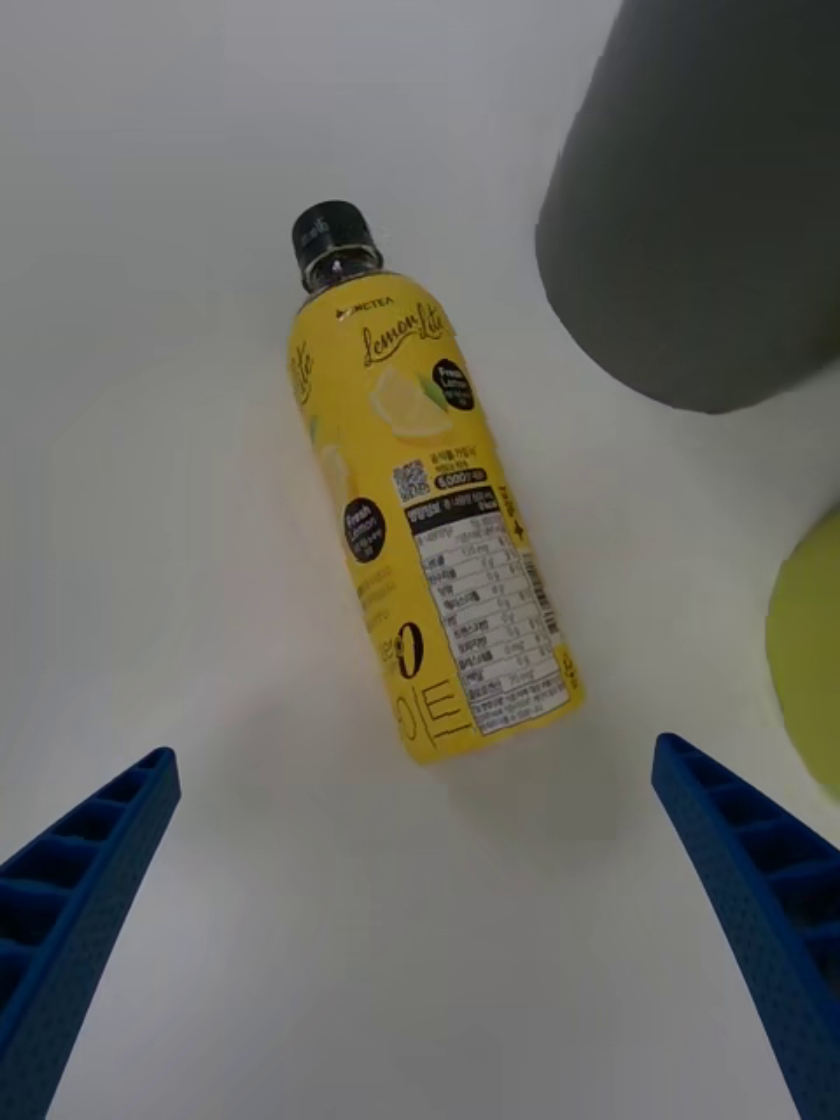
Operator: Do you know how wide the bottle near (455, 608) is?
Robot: Approximately 57 millimetres.
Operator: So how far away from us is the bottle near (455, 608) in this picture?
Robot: Around 210 millimetres.
